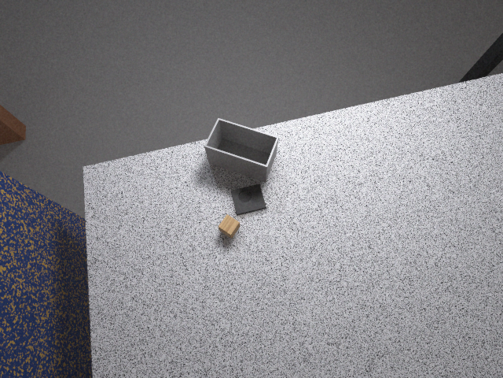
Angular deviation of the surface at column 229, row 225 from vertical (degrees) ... 90 degrees
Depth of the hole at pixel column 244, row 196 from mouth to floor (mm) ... 5 mm
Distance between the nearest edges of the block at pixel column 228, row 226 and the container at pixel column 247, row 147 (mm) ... 108 mm
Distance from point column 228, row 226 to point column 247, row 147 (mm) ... 206 mm
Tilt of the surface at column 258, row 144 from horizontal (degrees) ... 90 degrees
